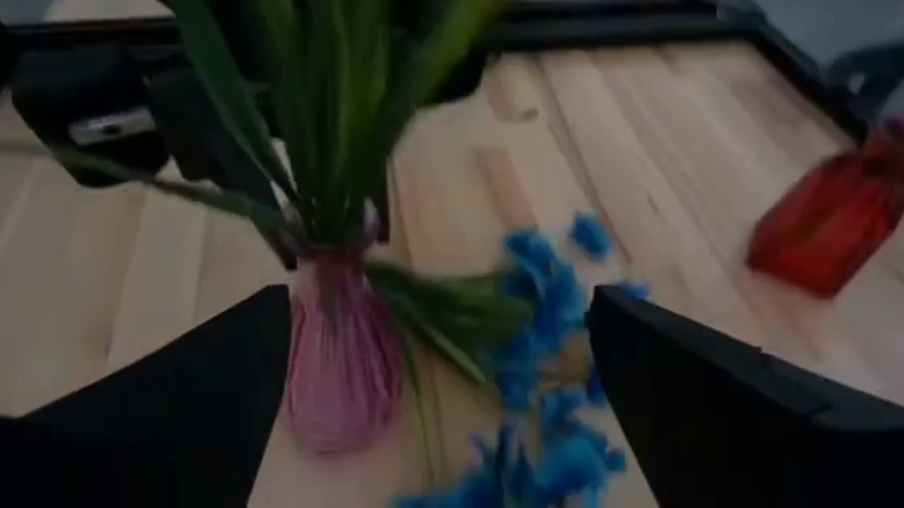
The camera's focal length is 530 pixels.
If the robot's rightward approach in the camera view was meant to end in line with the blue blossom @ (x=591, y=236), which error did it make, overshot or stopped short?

Stopped short

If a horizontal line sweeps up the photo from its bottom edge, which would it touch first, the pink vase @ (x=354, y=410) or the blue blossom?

The pink vase

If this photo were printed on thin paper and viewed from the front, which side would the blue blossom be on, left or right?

Right

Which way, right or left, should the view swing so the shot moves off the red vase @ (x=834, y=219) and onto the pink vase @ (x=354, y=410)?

Left

